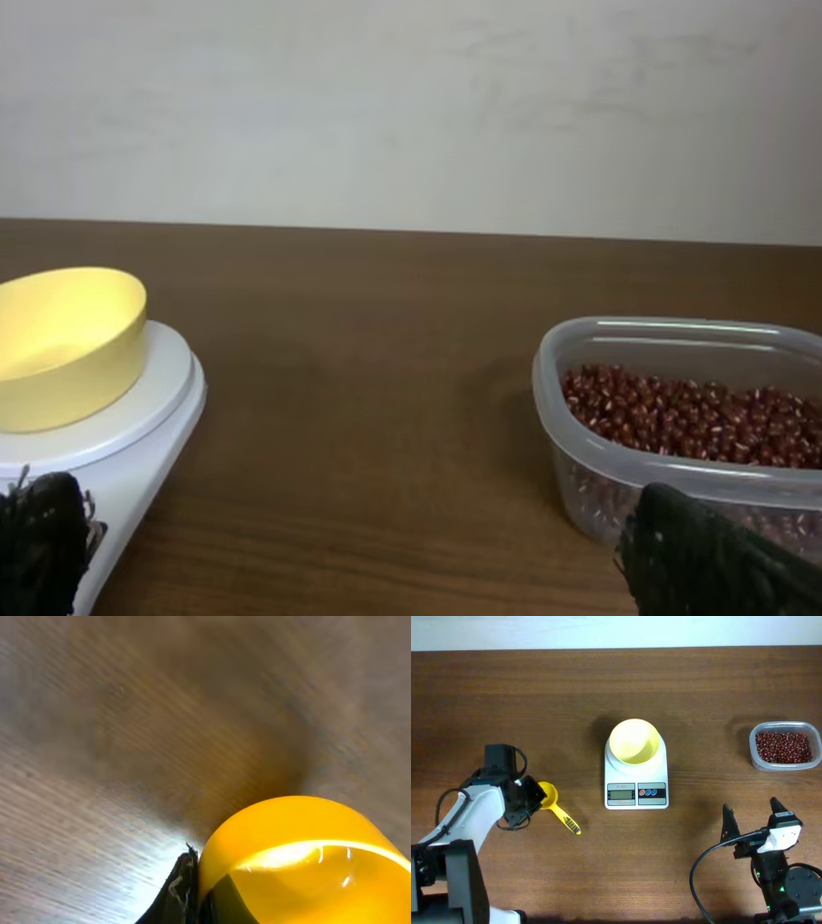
Quick check: fingertips to the red-brown beans @ (x=694, y=419), along the approach axis, how far? Use inches. Roughly is fine. 7
Looking at the image, does the red-brown beans @ (x=694, y=419) sit to the right of the end effector? yes
